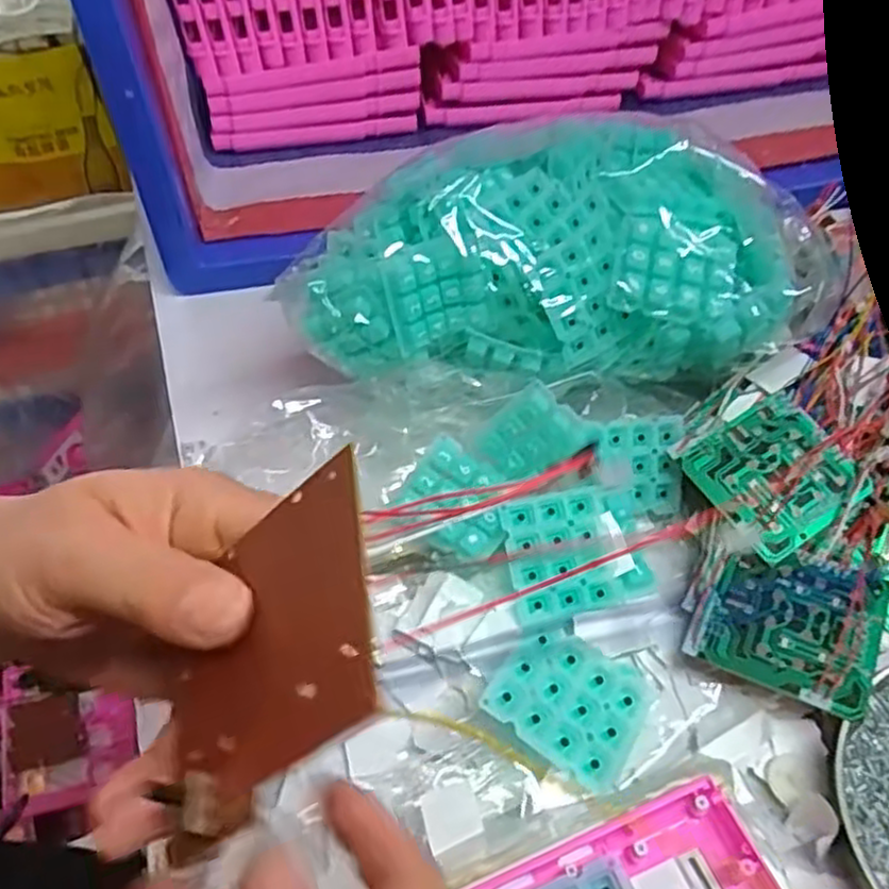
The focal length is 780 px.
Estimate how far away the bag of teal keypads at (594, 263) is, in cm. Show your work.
Edge pixels: (281, 277), (844, 273)
Actual size ≈ 30.0 cm
Apparent size = sqrt((844 - 281)^2 + (277 - 273)^2) = 563 px
Depth = focal length * actual size / apparent size = 780 * 30.0 / 563 = 41.6 cm
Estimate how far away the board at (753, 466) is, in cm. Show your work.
Edge pixels: (724, 422), (823, 531)
Actual size ≈ 7.2 cm
Apparent size = sqrt((823 - 724)^2 + (531 - 422)^2) = 147 px
Depth = focal length * actual size / apparent size = 780 * 7.2 / 147 = 38.2 cm
